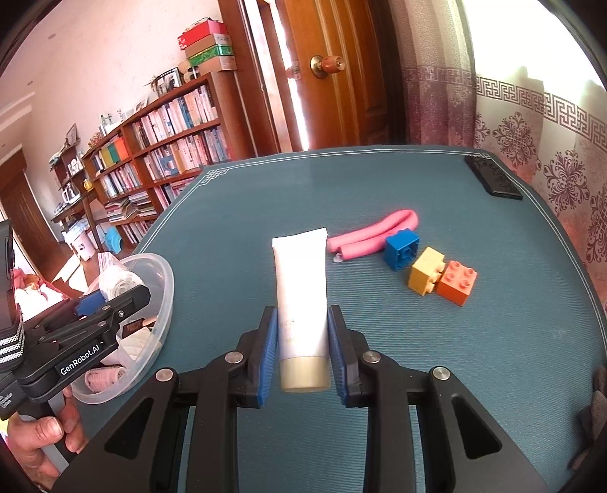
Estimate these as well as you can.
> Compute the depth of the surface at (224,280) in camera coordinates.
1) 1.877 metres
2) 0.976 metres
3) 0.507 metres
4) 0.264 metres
4
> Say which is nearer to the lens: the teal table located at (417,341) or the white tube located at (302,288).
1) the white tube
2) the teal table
1
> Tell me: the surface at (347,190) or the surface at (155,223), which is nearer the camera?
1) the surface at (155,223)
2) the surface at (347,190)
2
